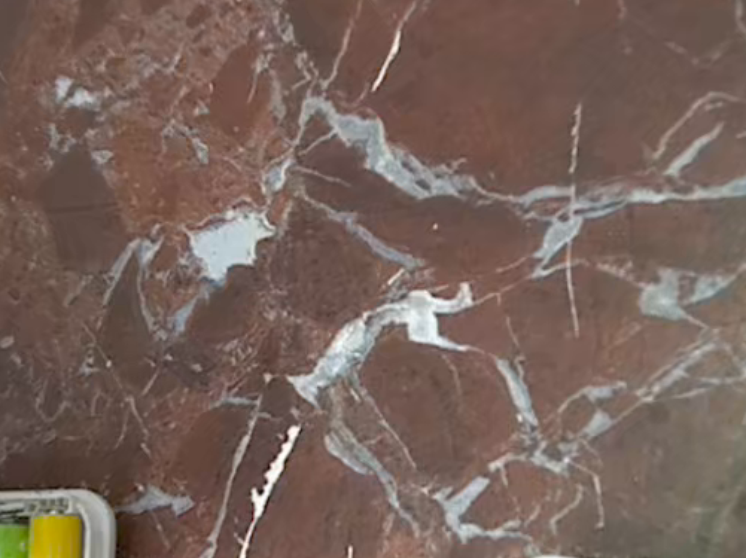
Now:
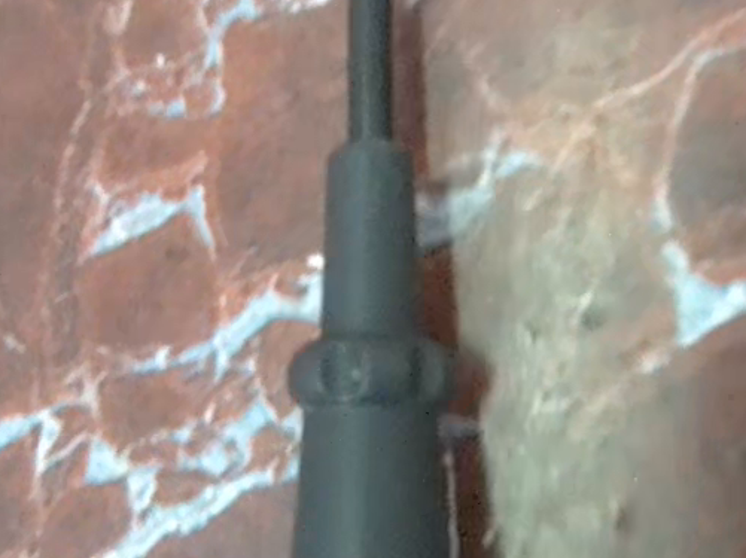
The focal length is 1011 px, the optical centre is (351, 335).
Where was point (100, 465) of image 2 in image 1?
out of view
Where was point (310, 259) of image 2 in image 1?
out of view
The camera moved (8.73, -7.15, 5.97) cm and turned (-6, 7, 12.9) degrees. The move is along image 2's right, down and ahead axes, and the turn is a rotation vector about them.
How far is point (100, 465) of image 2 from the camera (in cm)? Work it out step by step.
Same point in image 1: out of view, so can't triangulate
Depth by eye ≈ 11.9 cm
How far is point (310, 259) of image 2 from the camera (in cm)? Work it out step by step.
Same point in image 1: out of view, so can't triangulate
Depth by eye ≈ 11.0 cm
